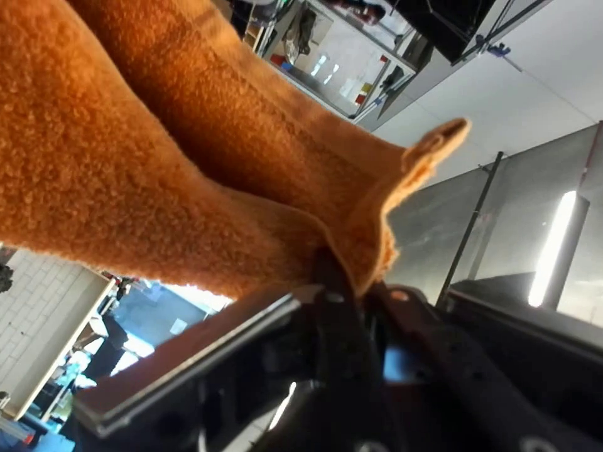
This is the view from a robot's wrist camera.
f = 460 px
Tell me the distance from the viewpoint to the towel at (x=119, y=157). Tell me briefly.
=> Somewhere near 14.2 centimeters.
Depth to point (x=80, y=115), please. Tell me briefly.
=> The camera is 13.7 centimeters from point (x=80, y=115).
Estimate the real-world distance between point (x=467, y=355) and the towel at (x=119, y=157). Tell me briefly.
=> Roughly 11.2 centimeters.
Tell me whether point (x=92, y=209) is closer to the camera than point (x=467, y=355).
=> no
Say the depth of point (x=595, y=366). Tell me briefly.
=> Maybe 9.7 centimeters.
